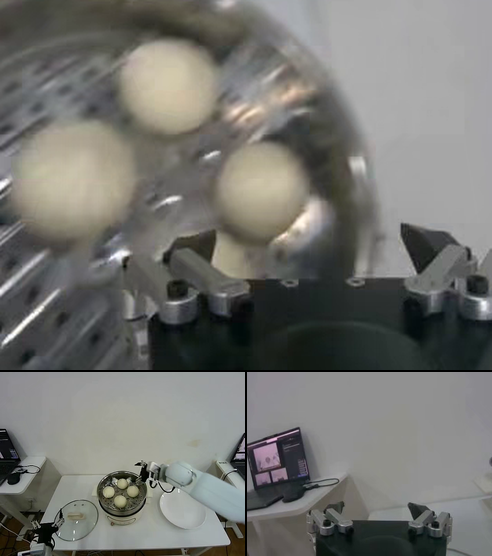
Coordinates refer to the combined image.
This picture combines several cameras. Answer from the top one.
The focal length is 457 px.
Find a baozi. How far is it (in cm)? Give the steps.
Position in the image: (75, 176)
Edges: (75, 121), (75, 239)
Span in pixels = 239 - 121 = 118 px
True span: about 7.1 cm
Depth = focal length * true span / span in pixels = 457 * 7.1 / 118 = 27.5 cm
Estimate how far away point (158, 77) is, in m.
0.316
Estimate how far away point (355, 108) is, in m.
0.667
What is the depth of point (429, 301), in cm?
15.2
